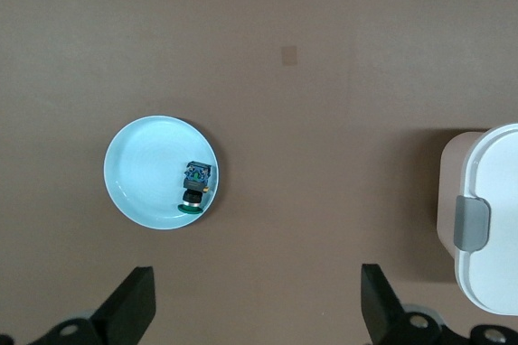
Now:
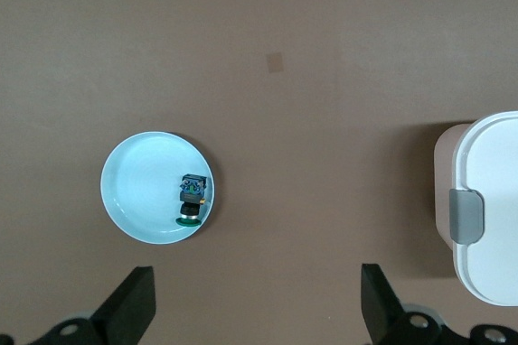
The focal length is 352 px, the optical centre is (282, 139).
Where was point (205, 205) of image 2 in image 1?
[208, 193]
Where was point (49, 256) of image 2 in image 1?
[47, 234]
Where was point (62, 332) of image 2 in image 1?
on the gripper
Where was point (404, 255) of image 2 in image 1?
[402, 257]
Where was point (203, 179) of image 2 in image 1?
[208, 167]
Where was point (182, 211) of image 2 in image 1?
[184, 198]
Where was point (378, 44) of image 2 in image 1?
[394, 45]
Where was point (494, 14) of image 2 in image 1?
[513, 24]
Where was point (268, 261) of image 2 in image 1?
[266, 254]
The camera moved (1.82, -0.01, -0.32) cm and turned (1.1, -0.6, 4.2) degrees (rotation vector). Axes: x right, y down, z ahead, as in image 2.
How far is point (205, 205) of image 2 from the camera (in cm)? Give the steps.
Same point in image 1: (208, 193)
Lens distortion: small
Corrected for the turn = (208, 193) rotated by (-1.1, 0.6, -4.2) degrees = (216, 205)
Shift in x = 216 − 205 = 11 px
Pixels from centre = 216 − 282 = -66 px
Depth = (focal length × move right − pixels from centre × move ahead) / shift = (352 × 1.82 − (-66) × (-0.32)) / 11 = (640.64 − 21.12) / 11 = 619.52 / 11 = 56.3 cm
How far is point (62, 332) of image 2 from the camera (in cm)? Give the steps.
Same point in image 1: it moves with the camera, so can't triangulate
Depth ≈ 10.1 cm
